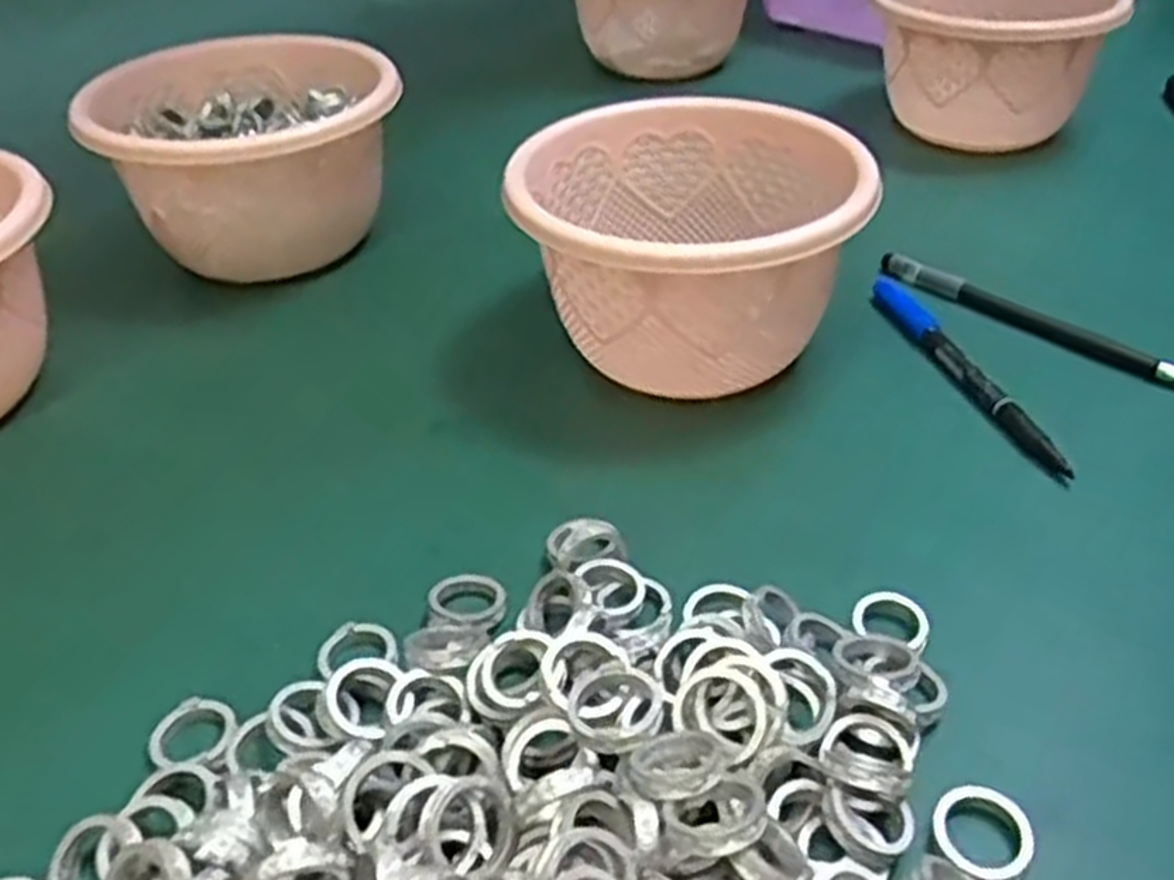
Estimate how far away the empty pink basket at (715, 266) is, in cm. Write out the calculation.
Edges: (502, 199), (881, 199)
Real size across the view ≈ 16.3 cm
Size in the image = 881 - 502 = 379 px
Focal length ≈ 1050 px
Depth = focal length * real size / size in the image = 1050 * 16.3 / 379 = 45.2 cm
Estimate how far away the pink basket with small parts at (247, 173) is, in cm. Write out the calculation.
Edges: (67, 111), (393, 111)
Real size across the view ≈ 16.7 cm
Size in the image = 393 - 67 = 326 px
Depth = focal length * real size / size in the image = 1050 * 16.7 / 326 = 53.8 cm
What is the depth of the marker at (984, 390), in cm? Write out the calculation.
Edges: (874, 280), (1072, 478)
Real size across the view ≈ 12.0 cm
Size in the image = sqrt((1072 - 874)^2 + (478 - 280)^2) = 280 px
Depth = focal length * real size / size in the image = 1050 * 12.0 / 280 = 45.0 cm
